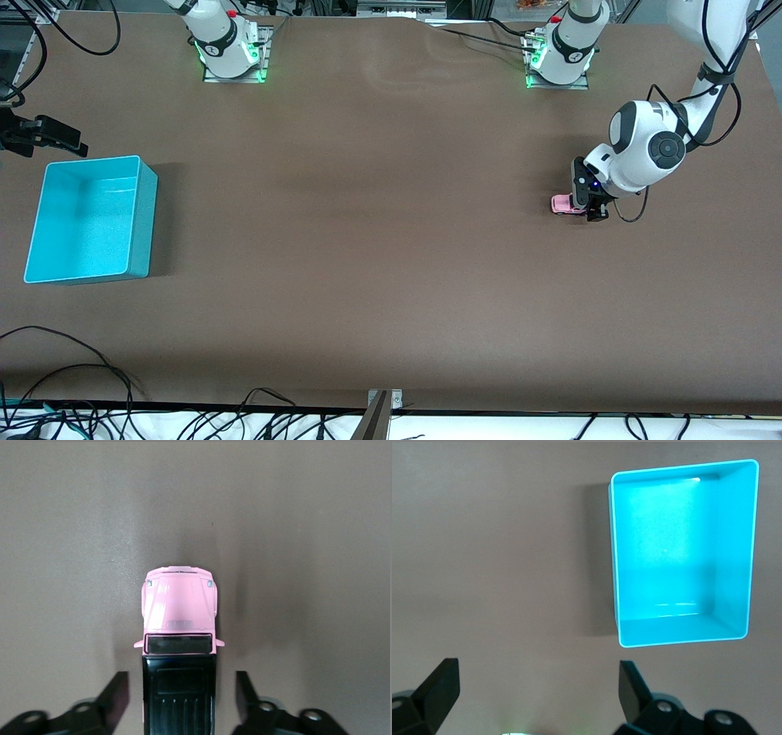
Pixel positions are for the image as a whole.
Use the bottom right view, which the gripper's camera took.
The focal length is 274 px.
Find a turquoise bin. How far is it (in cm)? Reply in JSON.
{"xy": [733, 538], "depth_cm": 51.6}
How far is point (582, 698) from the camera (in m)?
0.665
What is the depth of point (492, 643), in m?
0.637
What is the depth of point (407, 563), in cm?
59.9
